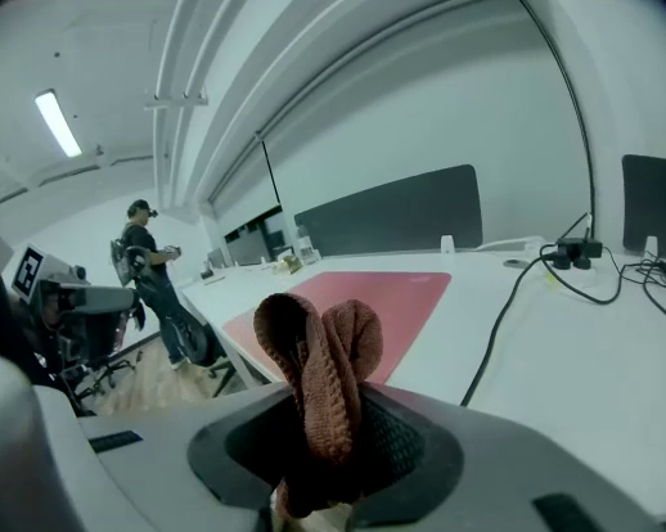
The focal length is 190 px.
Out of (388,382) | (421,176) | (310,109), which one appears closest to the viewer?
(388,382)

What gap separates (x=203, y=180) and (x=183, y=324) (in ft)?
6.001

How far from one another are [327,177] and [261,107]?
697 mm

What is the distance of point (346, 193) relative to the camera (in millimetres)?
1071

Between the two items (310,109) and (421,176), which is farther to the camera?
(310,109)

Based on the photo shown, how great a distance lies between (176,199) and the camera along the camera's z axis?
2530 millimetres

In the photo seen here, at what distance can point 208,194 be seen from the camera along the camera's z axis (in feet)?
8.025

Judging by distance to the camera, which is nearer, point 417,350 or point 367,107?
point 417,350

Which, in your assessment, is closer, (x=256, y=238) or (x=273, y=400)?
(x=273, y=400)

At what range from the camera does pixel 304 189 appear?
1.283 m

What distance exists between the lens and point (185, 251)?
111.81 inches

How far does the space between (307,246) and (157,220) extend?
3.353 metres

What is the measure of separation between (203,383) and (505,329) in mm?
1870

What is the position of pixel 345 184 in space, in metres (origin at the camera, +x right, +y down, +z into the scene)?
(0.069, -0.458, 1.054)

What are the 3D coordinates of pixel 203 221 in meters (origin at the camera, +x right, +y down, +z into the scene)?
(-1.945, -0.702, 2.609)

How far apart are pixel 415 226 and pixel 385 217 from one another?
0.115m

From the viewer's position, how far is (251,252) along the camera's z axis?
149.3cm

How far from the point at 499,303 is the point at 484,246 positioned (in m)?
0.310

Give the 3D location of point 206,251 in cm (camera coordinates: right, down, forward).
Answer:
(-214.6, -28.2, 296.6)

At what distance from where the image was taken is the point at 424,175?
21.03 inches

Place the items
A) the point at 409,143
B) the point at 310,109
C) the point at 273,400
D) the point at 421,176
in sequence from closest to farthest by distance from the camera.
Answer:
the point at 273,400 < the point at 421,176 < the point at 409,143 < the point at 310,109

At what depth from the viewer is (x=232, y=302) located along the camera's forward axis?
2.137 feet

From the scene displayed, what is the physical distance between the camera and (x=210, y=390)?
1157mm
